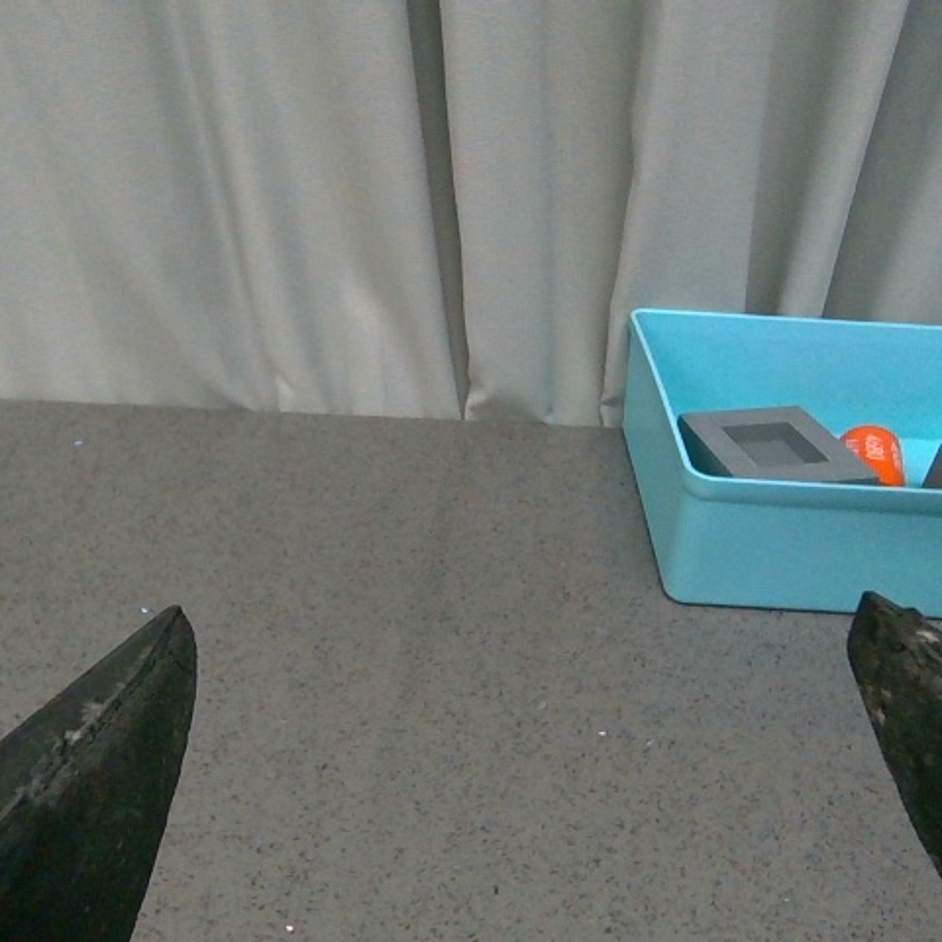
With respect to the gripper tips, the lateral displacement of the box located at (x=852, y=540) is 0.228 m to the right.
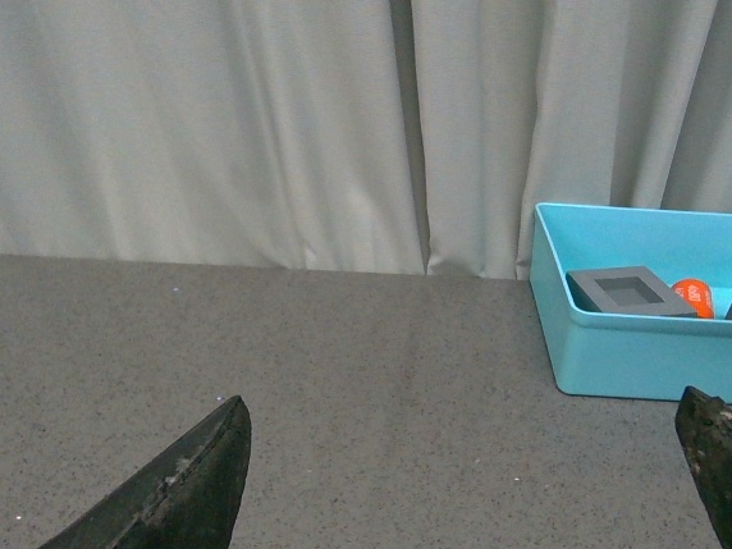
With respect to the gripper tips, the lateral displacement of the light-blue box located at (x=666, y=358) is 0.220 m to the right.
